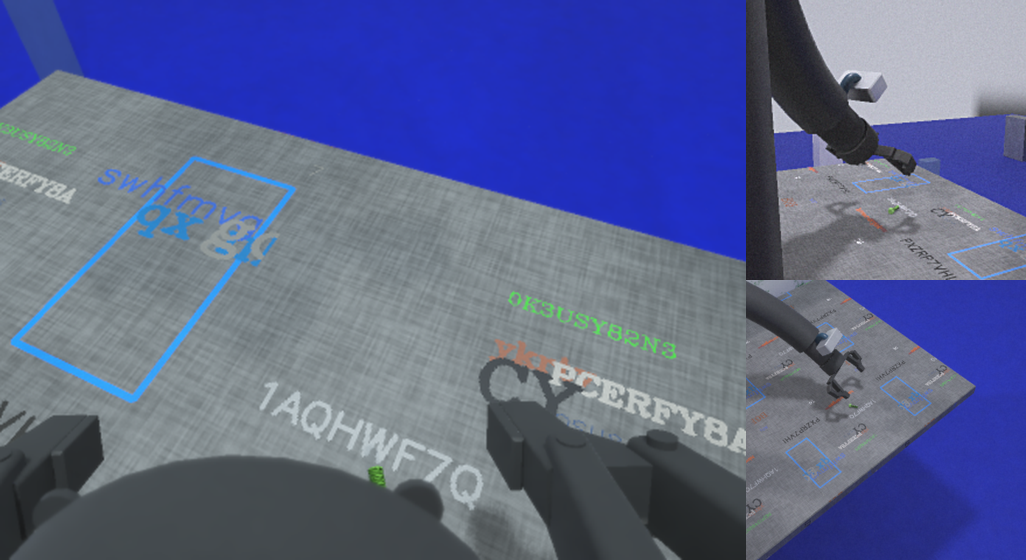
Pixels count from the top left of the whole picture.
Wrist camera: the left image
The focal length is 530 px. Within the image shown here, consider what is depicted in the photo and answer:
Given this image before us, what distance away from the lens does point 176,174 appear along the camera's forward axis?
0.835 ft

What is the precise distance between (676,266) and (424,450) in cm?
13.7

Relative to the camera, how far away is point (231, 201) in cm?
24.4

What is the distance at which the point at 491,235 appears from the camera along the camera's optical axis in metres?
0.238

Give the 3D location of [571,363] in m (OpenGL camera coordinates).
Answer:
(0.072, -0.030, -0.199)

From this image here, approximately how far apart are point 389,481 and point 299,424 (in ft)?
0.115

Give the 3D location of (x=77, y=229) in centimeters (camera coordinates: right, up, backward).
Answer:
(-13.5, 2.3, -22.9)

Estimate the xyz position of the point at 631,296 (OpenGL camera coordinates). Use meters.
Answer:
(0.102, -0.006, -0.220)

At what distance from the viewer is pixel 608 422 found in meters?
0.185

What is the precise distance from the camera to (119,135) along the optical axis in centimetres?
27.2

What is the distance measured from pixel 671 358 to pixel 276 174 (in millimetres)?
184

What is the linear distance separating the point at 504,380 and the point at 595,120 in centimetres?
158.9

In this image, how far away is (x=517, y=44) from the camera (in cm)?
184.9

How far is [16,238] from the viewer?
22.3 centimetres

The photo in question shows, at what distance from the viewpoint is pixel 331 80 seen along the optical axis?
1.677 meters

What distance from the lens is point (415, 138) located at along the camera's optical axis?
4.914 feet
